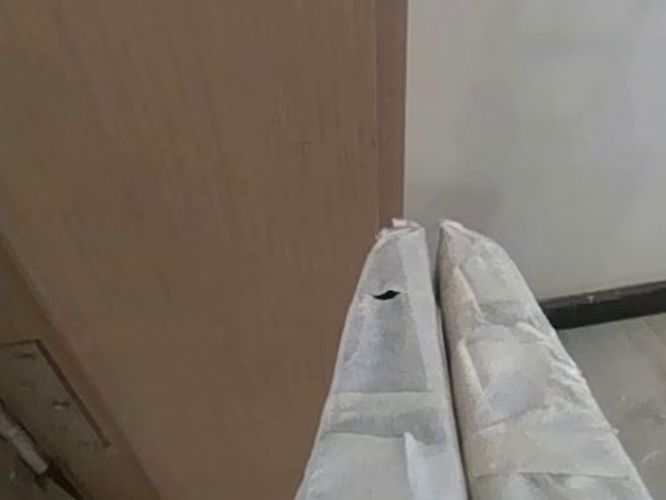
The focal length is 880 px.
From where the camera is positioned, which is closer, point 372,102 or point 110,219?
point 372,102

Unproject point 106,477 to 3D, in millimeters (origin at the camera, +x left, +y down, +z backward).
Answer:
(174, 177, -672)

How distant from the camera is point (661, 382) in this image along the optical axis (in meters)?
0.850

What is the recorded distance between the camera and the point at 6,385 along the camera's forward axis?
54.2 cm

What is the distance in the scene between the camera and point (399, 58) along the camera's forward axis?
37.0cm

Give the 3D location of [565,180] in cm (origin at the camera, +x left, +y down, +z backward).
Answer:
(-19.2, -5.6, -71.3)

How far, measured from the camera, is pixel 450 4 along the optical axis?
0.548 metres

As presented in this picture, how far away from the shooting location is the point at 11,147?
363 millimetres

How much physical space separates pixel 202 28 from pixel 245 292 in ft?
0.577

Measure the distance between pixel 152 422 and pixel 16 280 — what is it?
16.2cm

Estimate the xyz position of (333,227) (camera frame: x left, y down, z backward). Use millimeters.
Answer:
(-1, -11, -441)

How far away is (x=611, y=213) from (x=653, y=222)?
0.169 feet

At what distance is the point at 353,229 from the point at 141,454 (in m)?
0.275

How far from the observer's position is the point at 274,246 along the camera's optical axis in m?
0.445

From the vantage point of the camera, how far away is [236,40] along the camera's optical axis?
337 mm

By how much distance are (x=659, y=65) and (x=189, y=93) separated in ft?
1.312

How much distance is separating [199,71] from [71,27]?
50mm

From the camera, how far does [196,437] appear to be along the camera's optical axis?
0.605 metres

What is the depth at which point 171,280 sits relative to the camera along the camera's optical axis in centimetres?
45.2
